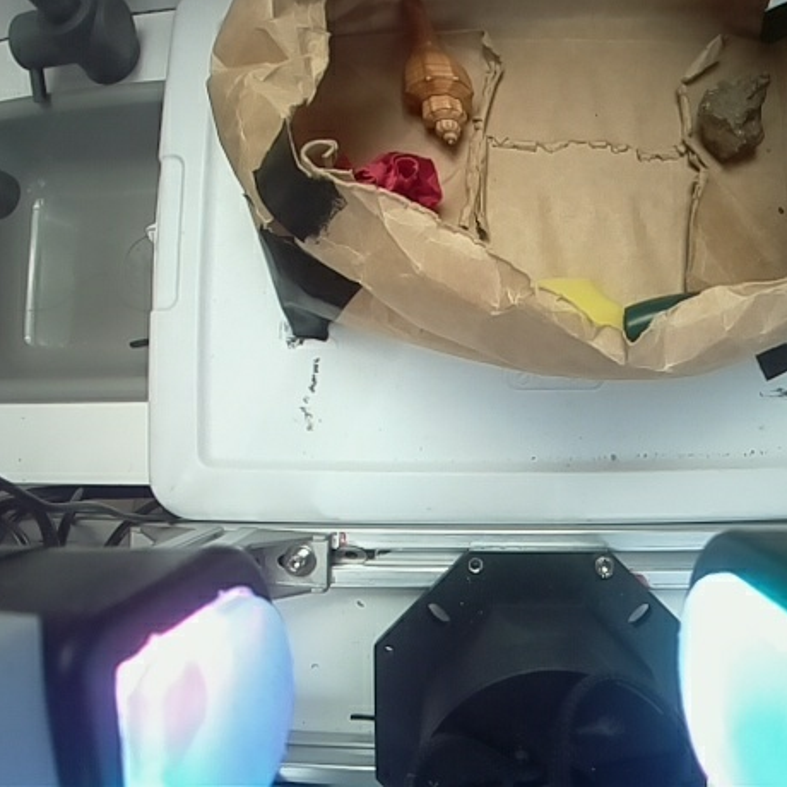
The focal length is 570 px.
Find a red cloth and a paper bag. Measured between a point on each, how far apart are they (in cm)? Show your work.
Red cloth: at (401, 175), depth ≈ 24.8 cm
Paper bag: at (452, 283), depth ≈ 15.9 cm
Gap in the image plane ≈ 6.8 cm
Depth gap = 24.8 - 15.9 = 8.9 cm
Straight-line distance = √(gap in the image plane² + depth gap²) = √(6.8² + 8.9²) = 11.2 cm
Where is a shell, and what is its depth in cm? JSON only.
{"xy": [431, 81], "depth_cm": 25.7}
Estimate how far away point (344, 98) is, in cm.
28.5
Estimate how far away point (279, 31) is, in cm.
18.5
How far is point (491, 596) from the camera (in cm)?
25.9
